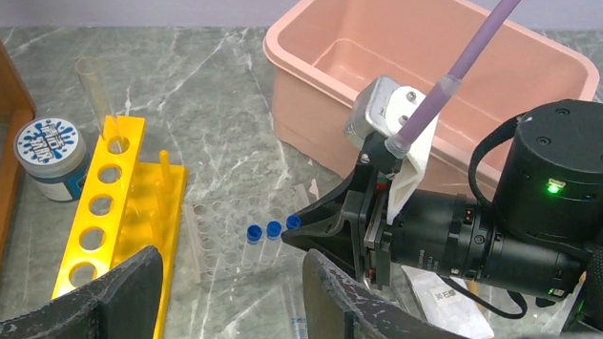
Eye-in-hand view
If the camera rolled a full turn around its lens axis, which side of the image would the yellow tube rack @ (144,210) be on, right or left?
left
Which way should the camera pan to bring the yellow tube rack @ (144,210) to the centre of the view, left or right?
left
